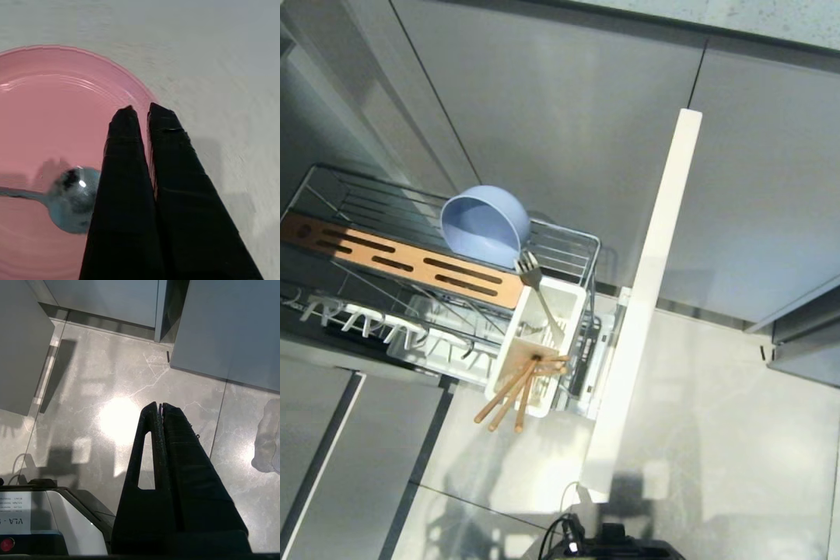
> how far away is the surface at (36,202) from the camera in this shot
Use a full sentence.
The surface at (36,202) appears at a camera distance of 10.5 inches.
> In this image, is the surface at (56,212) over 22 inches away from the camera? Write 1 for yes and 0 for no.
0
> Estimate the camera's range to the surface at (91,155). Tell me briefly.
The scene depth at the surface at (91,155) is 11.2 inches.
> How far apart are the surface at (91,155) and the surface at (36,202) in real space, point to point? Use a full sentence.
Measured in 3D, the distance from the surface at (91,155) to the surface at (36,202) is 2.3 inches.
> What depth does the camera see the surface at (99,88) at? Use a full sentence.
Looking through the camera, the surface at (99,88) is about 11.9 inches away.
